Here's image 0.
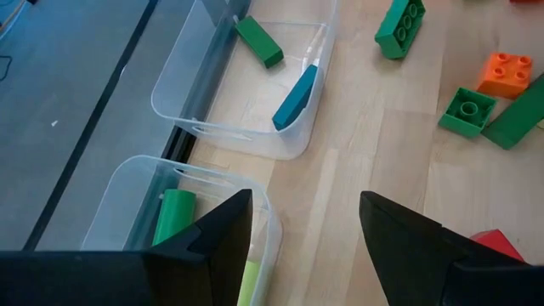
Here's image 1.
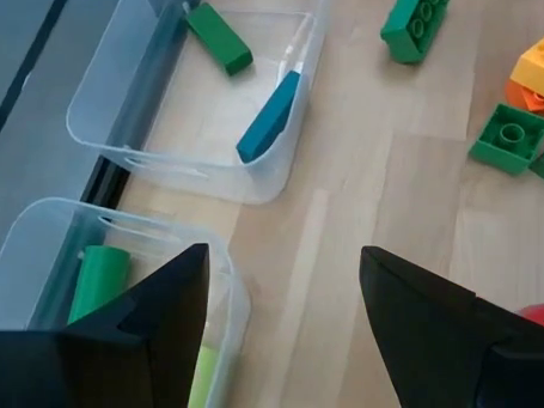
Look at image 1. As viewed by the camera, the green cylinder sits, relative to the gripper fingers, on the left.
